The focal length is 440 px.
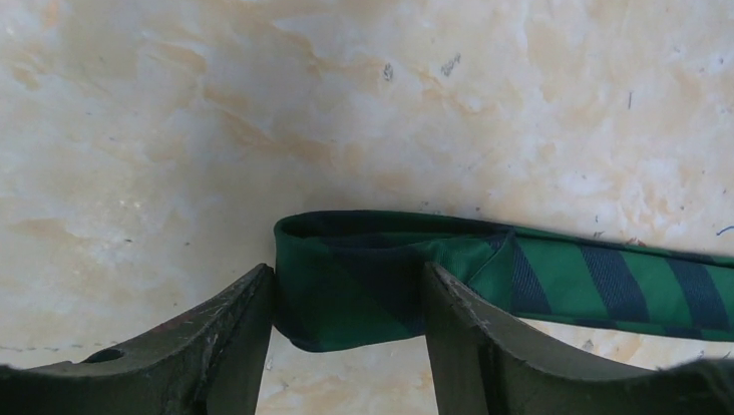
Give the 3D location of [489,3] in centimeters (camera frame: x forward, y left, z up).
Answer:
(16.6, -4.7, 7.8)

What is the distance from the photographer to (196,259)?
15.0 cm

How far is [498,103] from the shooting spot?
0.17 metres

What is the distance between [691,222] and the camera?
0.22m

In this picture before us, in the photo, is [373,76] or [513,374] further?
[373,76]

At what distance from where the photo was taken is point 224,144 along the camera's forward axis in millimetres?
146

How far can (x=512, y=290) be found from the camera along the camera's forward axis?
180 mm

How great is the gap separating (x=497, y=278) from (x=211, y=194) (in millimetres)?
111

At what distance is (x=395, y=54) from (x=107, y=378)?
13.9cm

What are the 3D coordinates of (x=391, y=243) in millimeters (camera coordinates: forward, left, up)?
(158, -9, -13)

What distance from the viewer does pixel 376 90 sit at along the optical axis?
6.25 inches

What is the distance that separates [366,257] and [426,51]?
8.0cm

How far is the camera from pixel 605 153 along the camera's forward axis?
19.7cm

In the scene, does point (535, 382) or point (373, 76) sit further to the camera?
point (373, 76)

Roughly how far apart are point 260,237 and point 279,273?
1.9 cm

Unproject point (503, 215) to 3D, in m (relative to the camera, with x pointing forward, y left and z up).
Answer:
(0.186, -0.058, -0.003)

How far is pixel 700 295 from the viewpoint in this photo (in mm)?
214

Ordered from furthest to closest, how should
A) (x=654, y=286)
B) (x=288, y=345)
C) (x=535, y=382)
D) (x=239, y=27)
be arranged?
(x=654, y=286) → (x=288, y=345) → (x=239, y=27) → (x=535, y=382)

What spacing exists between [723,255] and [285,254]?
0.784 ft

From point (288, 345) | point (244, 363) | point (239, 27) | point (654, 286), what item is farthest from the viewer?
point (654, 286)

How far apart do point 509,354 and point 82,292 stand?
0.448ft

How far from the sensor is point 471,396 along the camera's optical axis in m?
0.09

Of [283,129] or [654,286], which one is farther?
[654,286]
